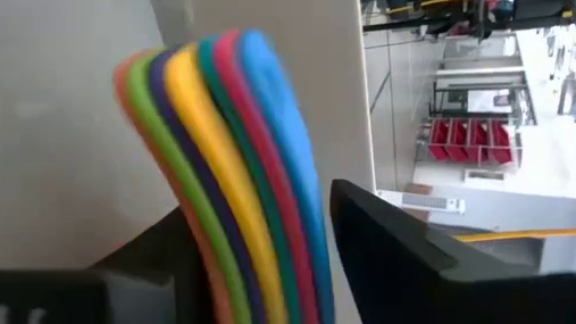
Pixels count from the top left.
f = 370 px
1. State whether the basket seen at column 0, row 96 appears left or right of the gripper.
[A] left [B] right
A
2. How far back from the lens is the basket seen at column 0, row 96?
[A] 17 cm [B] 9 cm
B
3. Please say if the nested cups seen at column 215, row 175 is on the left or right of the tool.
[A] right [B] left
B
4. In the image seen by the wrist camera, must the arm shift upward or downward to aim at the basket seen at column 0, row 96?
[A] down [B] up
B
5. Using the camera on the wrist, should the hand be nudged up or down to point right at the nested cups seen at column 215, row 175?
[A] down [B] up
B
